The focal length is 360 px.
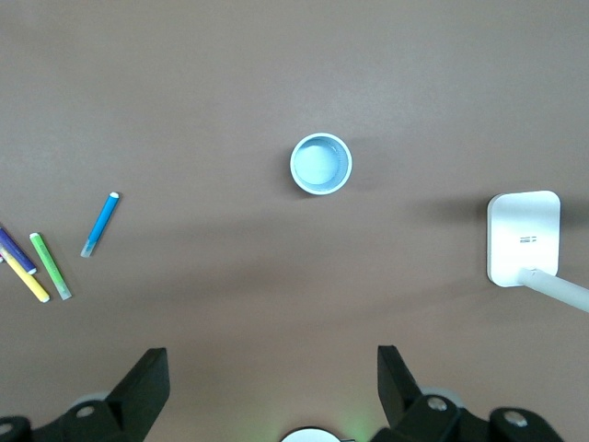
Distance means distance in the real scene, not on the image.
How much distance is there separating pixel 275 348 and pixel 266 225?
24.1 centimetres

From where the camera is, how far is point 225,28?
58.3 centimetres

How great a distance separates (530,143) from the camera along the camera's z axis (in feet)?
1.993

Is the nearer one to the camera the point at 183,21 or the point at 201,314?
the point at 183,21

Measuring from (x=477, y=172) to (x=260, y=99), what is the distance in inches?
15.54

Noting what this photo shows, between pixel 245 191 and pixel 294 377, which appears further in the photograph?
pixel 294 377

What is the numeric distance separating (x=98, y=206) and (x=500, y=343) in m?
0.791

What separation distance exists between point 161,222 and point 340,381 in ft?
1.492

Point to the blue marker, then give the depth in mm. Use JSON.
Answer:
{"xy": [101, 224], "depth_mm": 626}

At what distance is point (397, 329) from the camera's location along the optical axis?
671mm

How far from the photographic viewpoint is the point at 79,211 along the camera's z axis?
0.640m

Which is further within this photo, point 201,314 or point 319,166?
point 201,314

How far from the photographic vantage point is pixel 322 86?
1.958ft

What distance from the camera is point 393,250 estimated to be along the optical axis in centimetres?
64.4

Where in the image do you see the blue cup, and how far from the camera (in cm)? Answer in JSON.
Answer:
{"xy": [321, 165], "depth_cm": 61.5}

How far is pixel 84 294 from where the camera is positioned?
0.668 m

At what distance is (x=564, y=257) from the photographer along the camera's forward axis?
0.641m

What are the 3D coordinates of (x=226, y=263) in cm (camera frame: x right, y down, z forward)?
(-12.8, 7.6, 65.3)

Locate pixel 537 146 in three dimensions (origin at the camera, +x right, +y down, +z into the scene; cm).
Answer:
(41.4, -13.0, 60.8)
